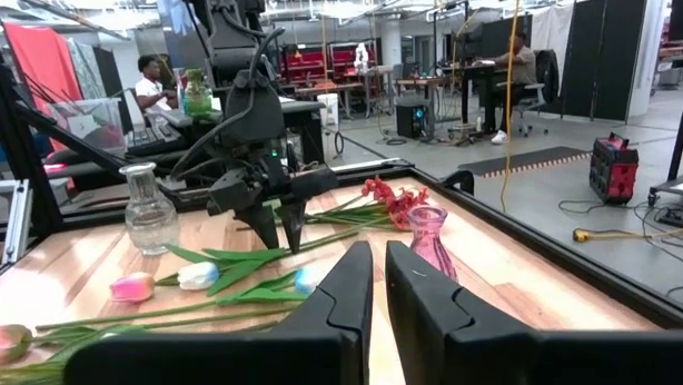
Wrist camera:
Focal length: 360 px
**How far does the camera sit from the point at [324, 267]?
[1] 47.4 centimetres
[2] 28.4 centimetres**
1

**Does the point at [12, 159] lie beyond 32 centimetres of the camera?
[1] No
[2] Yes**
2

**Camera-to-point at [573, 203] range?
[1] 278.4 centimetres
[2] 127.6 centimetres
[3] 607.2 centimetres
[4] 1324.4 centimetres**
1

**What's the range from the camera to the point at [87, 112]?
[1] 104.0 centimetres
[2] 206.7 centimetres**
1

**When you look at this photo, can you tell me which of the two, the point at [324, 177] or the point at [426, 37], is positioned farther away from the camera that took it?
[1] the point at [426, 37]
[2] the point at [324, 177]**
1

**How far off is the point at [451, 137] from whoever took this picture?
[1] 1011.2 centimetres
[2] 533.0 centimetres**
2

